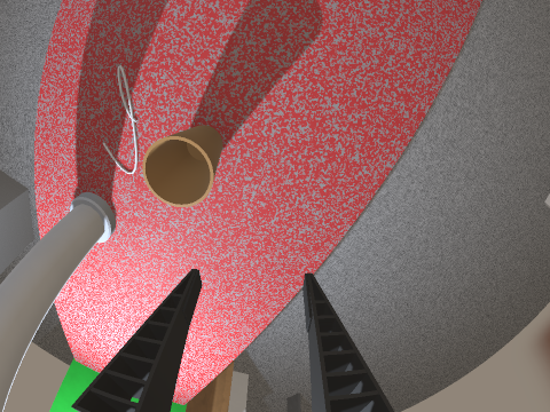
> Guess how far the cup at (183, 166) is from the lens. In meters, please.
Around 0.280 meters.
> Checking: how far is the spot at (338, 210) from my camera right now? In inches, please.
The spot at (338, 210) sits about 13.7 inches away.
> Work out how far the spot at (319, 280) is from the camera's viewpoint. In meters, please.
The depth is 1.342 meters.
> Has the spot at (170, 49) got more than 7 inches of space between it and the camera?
Yes.
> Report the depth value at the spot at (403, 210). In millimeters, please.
I'd estimate 1126 millimeters.
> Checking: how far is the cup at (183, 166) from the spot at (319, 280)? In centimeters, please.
Best guess: 120.8 centimeters.
